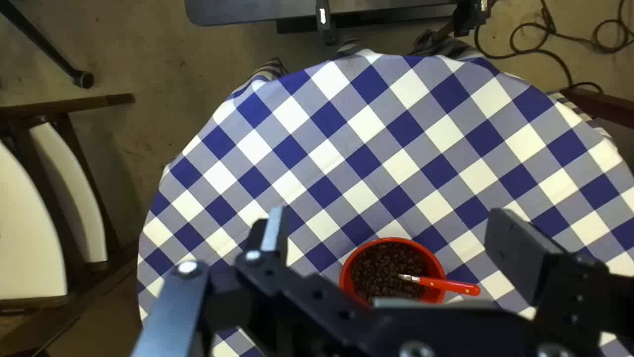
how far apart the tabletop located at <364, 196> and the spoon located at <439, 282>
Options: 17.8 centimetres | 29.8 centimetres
17.8 centimetres
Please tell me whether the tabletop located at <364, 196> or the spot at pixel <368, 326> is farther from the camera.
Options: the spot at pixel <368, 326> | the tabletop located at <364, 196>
the tabletop located at <364, 196>
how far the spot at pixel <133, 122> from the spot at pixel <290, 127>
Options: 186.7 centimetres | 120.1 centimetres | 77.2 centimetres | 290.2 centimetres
120.1 centimetres
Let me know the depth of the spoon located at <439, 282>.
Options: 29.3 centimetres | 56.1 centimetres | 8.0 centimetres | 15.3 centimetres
56.1 centimetres
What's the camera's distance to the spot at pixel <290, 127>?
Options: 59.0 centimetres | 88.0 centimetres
59.0 centimetres
